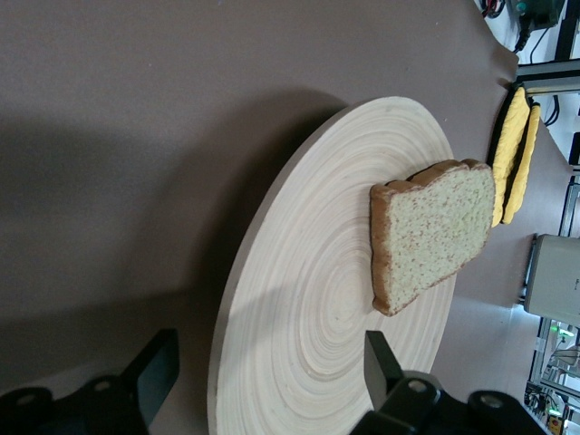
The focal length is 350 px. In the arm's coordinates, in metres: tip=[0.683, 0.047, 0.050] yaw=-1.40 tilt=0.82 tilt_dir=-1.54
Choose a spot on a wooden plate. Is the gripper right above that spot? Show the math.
Wooden plate: pixel (308, 299)
Going straight down, the gripper lands at: (242, 338)
Error right in the image ≈ 0.071 m
Error up in the image ≈ -0.006 m (as if seen from straight overhead; perspective puts the point's pixel above the landing spot)
Image right, in the arm's axes = (cos(yaw), sin(yaw)) = (cos(-1.40), sin(-1.40)) = (0.170, -0.985)
Image up, in the arm's axes = (-sin(yaw), cos(yaw)) = (0.985, 0.170)
Move = error right * image right + error up * image up = 0.071 * (0.170, -0.985) + (-0.006) * (0.985, 0.170) = (0.006, -0.071) m
Target = tip + move = (0.683, 0.047) + (0.006, -0.071) = (0.689, -0.024) m
Distance to move = sqrt(0.006^2 + (-0.071)^2) = 0.071 m
Lined up (within 0.02 m)? 0.071 >= 0.02, so no
